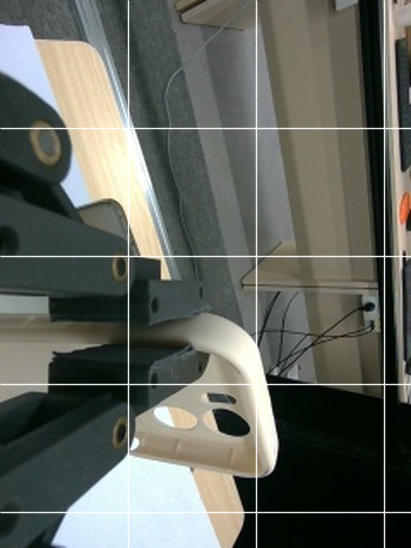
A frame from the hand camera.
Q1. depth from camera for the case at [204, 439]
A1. Around 0.19 m

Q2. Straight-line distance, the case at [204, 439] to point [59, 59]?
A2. Around 0.38 m

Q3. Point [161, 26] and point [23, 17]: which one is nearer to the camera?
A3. Point [23, 17]

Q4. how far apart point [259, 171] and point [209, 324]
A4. Around 2.12 m

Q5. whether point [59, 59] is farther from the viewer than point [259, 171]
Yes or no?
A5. No

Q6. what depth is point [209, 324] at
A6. Around 0.11 m

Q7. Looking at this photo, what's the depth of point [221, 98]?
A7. Around 1.82 m

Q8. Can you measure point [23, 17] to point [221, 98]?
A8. Around 0.97 m

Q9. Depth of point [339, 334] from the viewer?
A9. Around 1.70 m

